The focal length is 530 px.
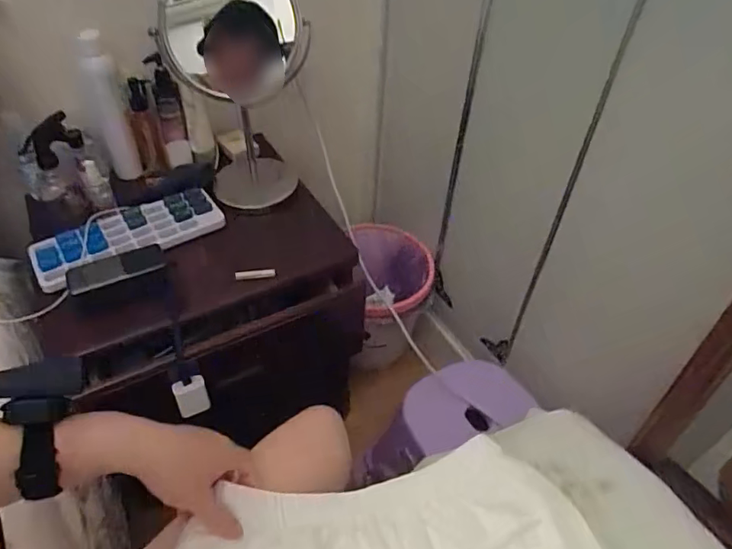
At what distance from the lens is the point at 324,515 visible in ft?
1.640

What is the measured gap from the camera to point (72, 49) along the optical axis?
74.8 cm

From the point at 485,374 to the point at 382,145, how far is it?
737 millimetres

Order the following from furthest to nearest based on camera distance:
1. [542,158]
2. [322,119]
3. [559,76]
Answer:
[322,119] → [542,158] → [559,76]

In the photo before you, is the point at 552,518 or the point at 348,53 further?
the point at 348,53

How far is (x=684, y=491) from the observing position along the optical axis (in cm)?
59.3

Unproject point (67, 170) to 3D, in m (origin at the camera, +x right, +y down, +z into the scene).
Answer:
(-0.483, -0.169, 0.820)

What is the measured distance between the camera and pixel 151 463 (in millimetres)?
400

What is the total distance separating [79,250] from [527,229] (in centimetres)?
83.1

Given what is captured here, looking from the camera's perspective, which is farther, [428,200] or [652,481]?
[428,200]

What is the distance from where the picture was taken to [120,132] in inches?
34.05

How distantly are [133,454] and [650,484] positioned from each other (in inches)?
20.29

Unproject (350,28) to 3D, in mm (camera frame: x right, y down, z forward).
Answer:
(-29, -439, 948)

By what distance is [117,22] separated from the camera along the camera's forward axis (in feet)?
2.476

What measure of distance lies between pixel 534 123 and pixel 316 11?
43.6 cm

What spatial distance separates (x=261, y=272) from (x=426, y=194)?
96.2 cm

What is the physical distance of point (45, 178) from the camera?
81.1 centimetres

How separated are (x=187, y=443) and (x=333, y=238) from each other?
1.538ft

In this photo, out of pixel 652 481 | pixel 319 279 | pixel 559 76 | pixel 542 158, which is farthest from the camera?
pixel 542 158

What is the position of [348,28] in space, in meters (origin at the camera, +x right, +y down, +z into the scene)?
(-0.032, -0.440, 0.948)

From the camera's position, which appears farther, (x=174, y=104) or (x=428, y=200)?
(x=428, y=200)

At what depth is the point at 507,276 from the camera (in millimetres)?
1186

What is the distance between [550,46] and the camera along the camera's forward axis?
2.825ft
